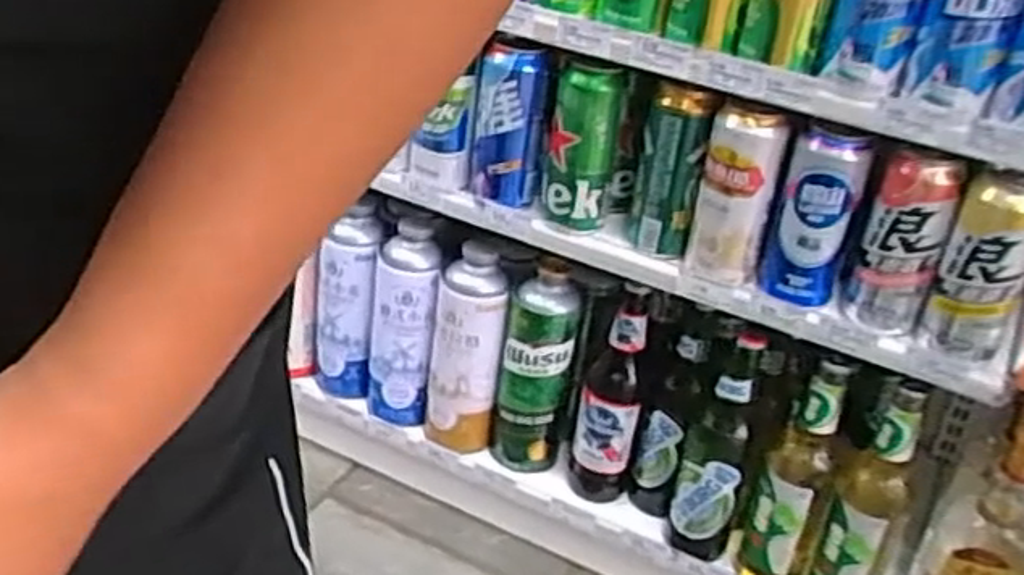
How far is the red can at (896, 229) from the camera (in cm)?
85.8
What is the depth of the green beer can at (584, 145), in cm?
97.4
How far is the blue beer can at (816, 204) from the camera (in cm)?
87.4
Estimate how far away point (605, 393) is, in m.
1.060
